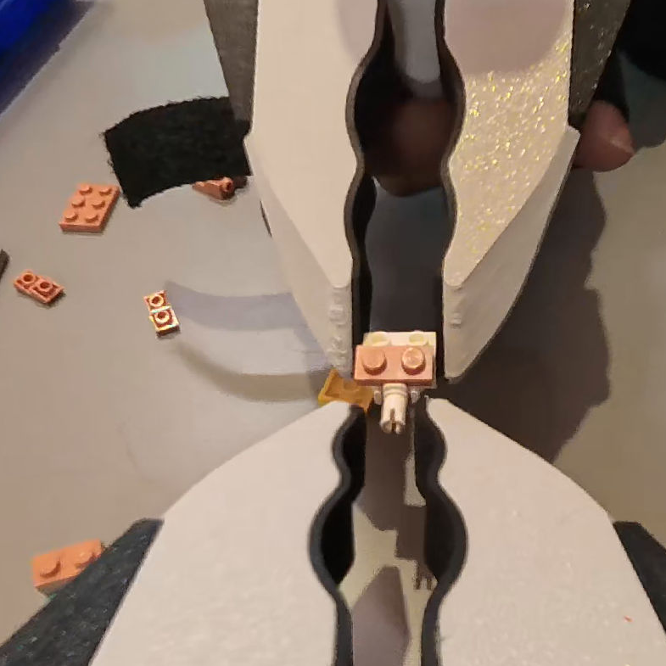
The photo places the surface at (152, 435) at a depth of 21.2cm.
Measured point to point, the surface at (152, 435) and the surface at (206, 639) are 14.5cm apart.
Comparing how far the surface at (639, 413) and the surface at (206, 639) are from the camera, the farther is the surface at (639, 413).
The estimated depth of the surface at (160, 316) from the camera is 24.2cm.
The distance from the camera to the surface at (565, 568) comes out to 8.0cm.
